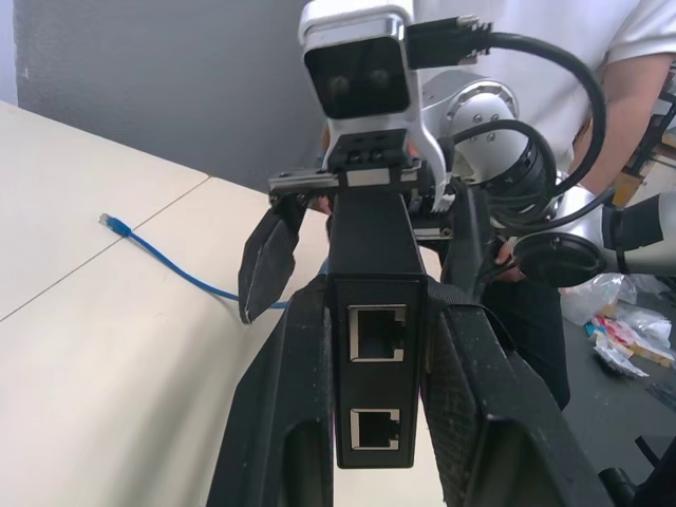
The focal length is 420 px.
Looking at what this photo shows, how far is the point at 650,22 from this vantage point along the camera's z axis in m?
0.647

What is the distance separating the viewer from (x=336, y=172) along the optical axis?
0.606ft

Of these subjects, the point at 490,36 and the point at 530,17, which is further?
the point at 530,17

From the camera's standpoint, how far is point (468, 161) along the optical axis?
0.285 meters

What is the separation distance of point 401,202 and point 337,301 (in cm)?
6.1

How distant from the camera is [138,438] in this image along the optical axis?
0.958 ft

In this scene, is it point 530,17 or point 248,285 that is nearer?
point 248,285

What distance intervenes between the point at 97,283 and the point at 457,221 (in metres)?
0.373

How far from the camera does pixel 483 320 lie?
0.074m

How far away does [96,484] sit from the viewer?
258mm

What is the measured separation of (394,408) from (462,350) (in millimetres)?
34

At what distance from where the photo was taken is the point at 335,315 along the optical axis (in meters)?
0.089

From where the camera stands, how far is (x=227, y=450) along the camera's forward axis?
0.060 meters

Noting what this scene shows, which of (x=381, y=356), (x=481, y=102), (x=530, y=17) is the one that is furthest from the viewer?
(x=530, y=17)

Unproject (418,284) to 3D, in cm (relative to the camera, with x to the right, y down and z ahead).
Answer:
(1.6, 0.6, 8.6)

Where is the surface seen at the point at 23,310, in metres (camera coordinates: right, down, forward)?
(-0.274, 0.049, 0.354)

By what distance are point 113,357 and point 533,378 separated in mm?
362

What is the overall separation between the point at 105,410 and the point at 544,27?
78.3 centimetres

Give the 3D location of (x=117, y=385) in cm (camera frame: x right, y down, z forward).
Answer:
(-17.5, 10.4, 32.3)

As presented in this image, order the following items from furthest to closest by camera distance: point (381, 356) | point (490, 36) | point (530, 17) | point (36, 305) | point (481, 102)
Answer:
point (530, 17) → point (36, 305) → point (481, 102) → point (490, 36) → point (381, 356)

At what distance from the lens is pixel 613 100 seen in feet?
2.341

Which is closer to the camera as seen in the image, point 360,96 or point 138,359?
point 360,96
